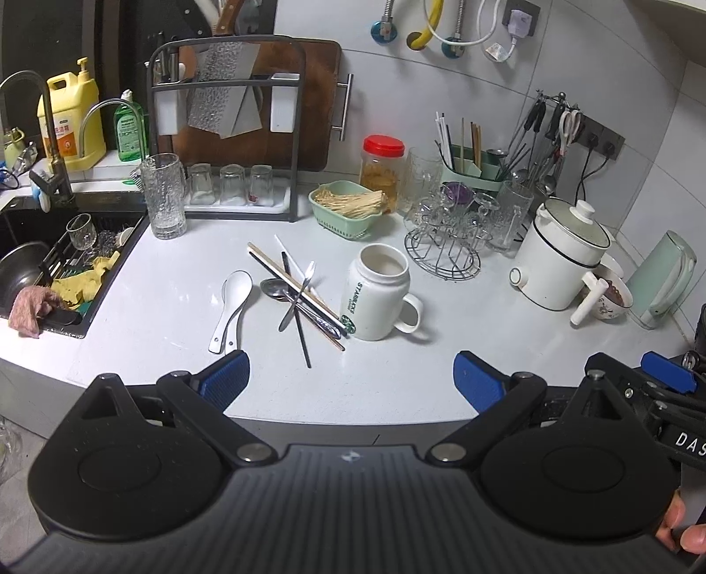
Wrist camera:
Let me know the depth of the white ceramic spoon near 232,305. roughly 485mm
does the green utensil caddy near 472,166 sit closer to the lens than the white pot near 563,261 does no
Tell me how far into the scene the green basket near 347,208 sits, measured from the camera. roughly 647mm
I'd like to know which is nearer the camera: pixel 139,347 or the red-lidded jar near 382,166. pixel 139,347
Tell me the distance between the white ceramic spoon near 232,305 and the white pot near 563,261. roughly 577mm
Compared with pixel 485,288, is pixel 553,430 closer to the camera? yes
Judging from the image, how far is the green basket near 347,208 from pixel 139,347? roughly 452mm
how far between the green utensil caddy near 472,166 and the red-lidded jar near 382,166 roughly 216mm
